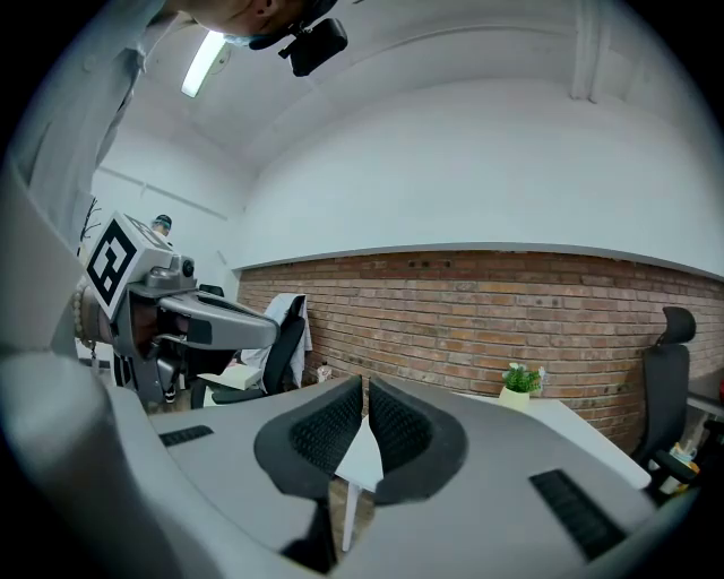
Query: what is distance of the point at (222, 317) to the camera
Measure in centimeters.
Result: 10.9 centimeters or so.
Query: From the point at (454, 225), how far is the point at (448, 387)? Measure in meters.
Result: Somewhere around 0.807 meters.
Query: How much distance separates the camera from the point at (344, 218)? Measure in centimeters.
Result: The point at (344, 218) sits about 108.7 centimeters away.
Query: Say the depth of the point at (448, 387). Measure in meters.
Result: The camera is 0.744 meters from the point at (448, 387).
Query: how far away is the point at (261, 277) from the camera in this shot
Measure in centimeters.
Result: Around 178.4 centimeters.
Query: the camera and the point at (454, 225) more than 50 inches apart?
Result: No.
